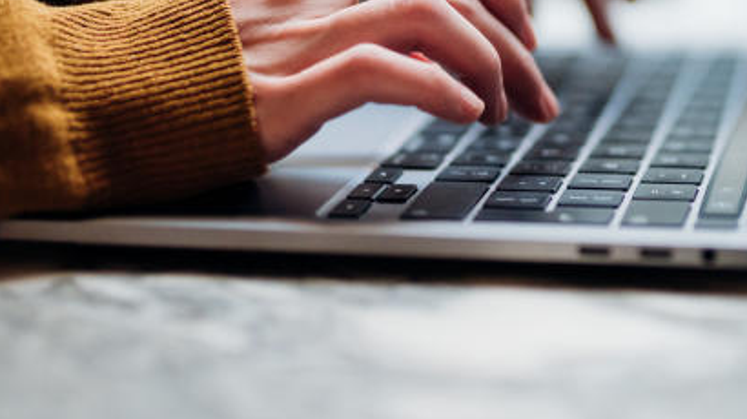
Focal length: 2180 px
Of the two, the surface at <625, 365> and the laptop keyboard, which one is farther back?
the laptop keyboard
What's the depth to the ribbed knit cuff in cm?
54.6 centimeters
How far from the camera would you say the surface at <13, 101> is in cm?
53.7 centimeters
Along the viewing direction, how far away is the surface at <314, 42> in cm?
56.4 centimeters
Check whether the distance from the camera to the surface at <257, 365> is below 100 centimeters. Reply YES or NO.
YES
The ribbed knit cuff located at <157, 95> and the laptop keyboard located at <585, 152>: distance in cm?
11.9 centimeters
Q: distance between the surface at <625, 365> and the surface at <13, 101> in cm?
16.9 centimeters
